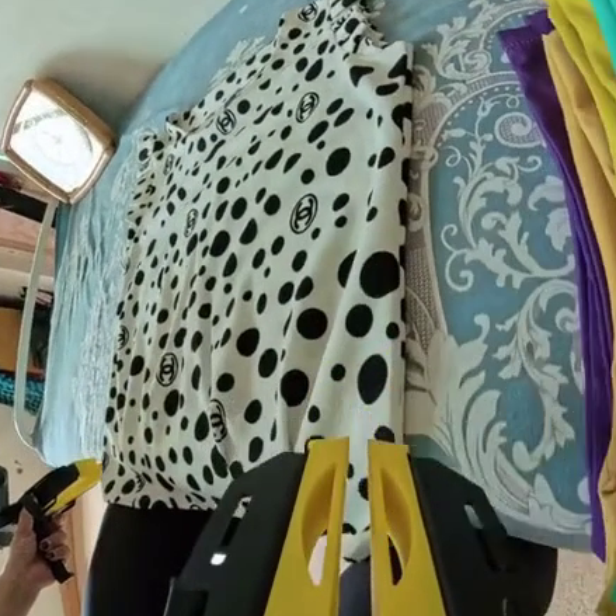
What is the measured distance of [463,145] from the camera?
0.781ft

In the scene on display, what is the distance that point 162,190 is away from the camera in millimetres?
600

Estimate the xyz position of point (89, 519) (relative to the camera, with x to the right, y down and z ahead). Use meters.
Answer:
(-1.563, 1.302, 2.210)

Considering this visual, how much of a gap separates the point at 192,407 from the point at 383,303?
218 mm

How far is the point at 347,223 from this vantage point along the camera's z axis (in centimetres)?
28.4

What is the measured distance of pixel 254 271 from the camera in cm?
34.7

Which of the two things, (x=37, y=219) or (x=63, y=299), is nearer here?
(x=63, y=299)

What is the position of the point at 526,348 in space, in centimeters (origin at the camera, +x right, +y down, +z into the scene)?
(10.3, 1.4, 17.1)

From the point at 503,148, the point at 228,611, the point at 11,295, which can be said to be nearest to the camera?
the point at 228,611

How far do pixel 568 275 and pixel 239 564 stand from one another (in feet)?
0.61

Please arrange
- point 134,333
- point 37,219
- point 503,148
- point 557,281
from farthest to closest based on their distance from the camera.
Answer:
point 37,219
point 134,333
point 503,148
point 557,281

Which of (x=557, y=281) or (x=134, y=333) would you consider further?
(x=134, y=333)

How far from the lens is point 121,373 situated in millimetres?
511

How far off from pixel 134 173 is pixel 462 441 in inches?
31.33

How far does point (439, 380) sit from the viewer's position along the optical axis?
0.644ft

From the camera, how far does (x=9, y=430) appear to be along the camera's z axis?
2.33 metres

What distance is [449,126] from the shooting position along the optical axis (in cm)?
25.0

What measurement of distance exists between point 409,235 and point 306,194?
0.12 m

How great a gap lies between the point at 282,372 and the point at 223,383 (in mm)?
72

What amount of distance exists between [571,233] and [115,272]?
2.253 feet

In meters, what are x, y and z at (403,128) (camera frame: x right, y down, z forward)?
(0.061, -0.128, 0.268)

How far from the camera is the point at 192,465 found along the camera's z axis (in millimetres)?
334

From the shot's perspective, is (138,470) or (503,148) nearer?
(503,148)
